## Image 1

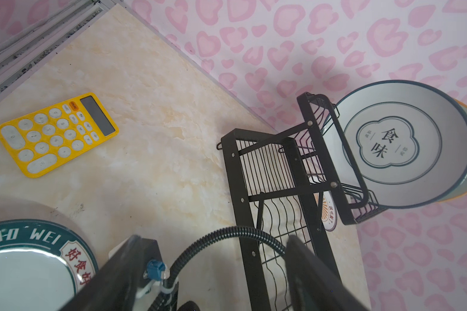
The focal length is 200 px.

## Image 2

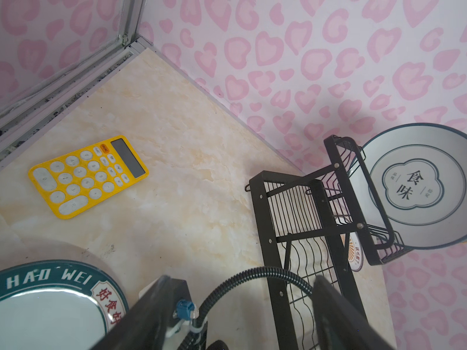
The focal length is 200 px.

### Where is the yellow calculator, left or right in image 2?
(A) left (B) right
(A)

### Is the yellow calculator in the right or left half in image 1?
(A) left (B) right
(A)

